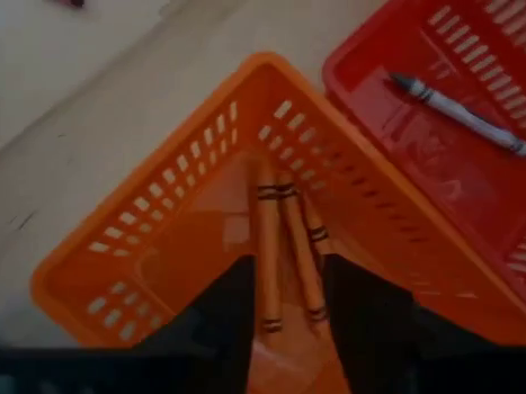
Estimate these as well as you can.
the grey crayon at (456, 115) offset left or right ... 0.10 meters to the right
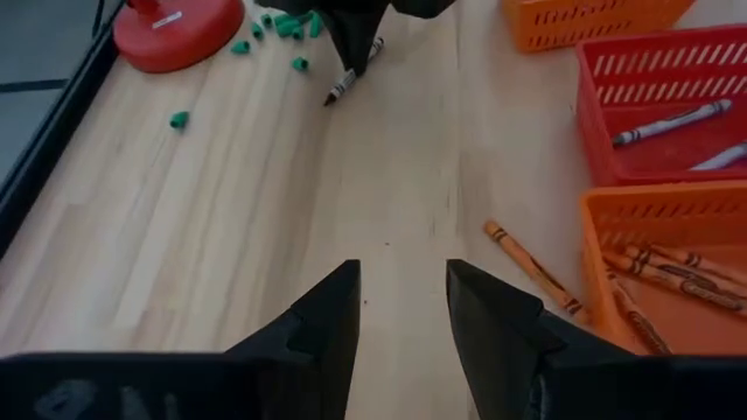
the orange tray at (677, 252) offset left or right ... 0.17 meters to the right
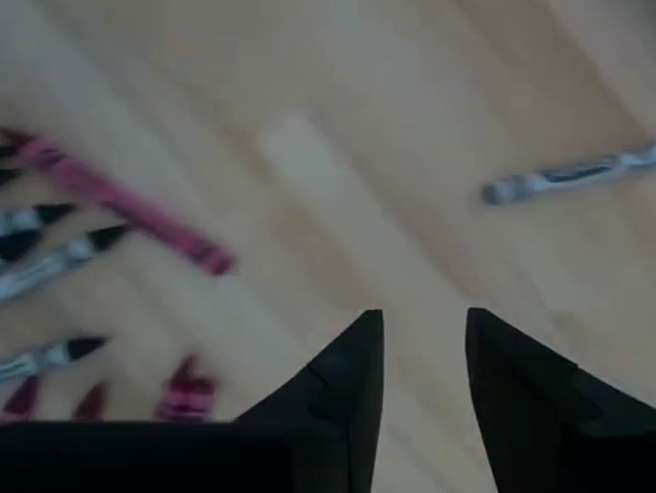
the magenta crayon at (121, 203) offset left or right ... 0.10 meters to the left
